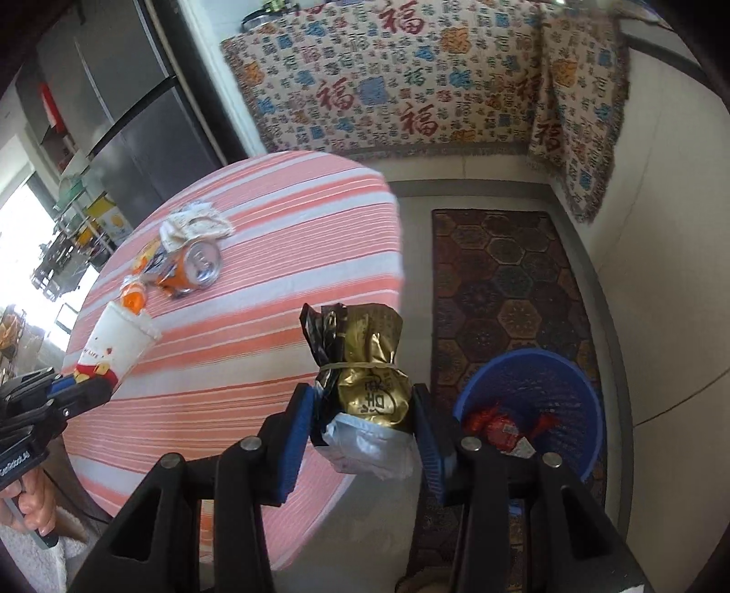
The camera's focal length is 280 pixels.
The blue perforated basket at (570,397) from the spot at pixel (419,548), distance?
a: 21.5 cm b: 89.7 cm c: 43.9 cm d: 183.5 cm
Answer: c: 43.9 cm
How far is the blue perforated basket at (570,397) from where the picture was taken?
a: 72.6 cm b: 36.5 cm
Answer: b: 36.5 cm
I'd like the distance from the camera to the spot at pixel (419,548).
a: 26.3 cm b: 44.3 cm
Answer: b: 44.3 cm
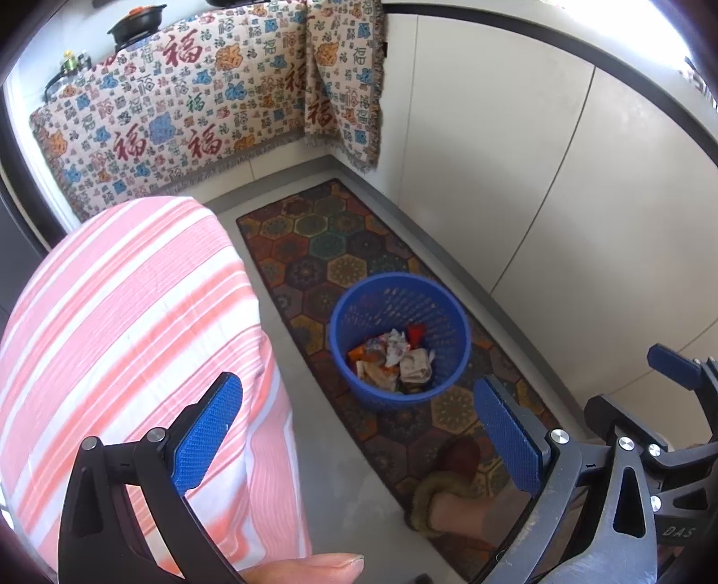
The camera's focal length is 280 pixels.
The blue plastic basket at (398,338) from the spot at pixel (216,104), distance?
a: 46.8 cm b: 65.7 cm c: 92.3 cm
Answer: c: 92.3 cm
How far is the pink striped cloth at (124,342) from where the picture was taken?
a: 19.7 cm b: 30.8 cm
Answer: a: 19.7 cm
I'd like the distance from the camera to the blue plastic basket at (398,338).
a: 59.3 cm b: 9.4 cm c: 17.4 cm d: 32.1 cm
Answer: a: 59.3 cm
